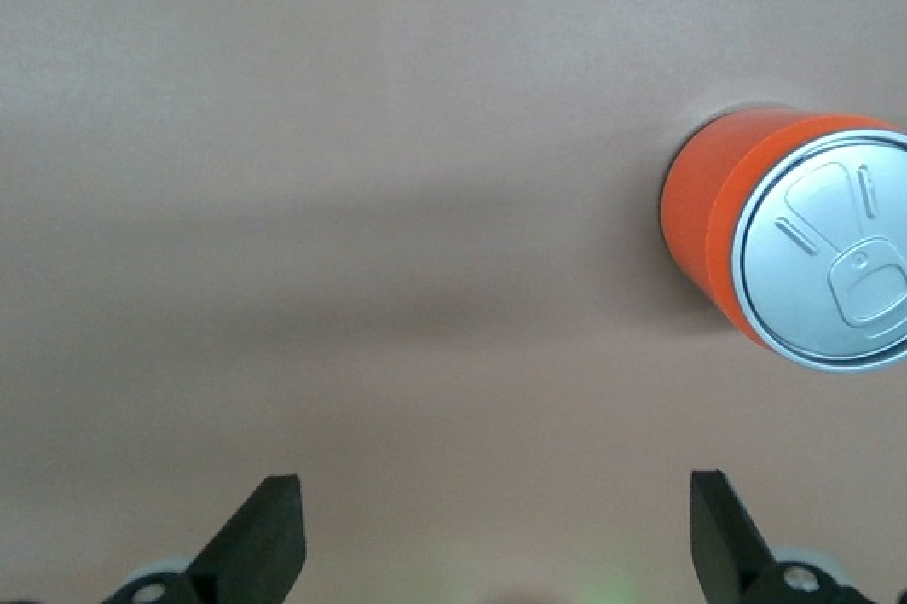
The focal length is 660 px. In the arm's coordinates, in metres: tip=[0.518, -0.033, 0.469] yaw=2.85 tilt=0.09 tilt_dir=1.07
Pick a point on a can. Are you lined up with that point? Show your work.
Can: at (827, 229)
Spot straight below the gripper: (534, 202)
Error right in the image ≈ 0.194 m
Error up in the image ≈ 0.010 m, ignoring height (the point only appears below the landing spot because of the viewpoint)
Image right, in the arm's axes = (cos(yaw), sin(yaw)) = (cos(2.85), sin(2.85)) = (-0.958, 0.287)
Image up, in the arm's axes = (-sin(yaw), cos(yaw)) = (-0.287, -0.958)
Move = error right * image right + error up * image up = 0.194 * (-0.958, 0.287) + 0.010 * (-0.287, -0.958) = (-0.189, 0.046) m
Target = tip + move = (0.518, -0.033) + (-0.189, 0.046) = (0.329, 0.013) m
Length of the move = sqrt((-0.189)^2 + 0.046^2) = 0.195 m
Lined up (within 0.02 m)? 0.195 >= 0.02, so no
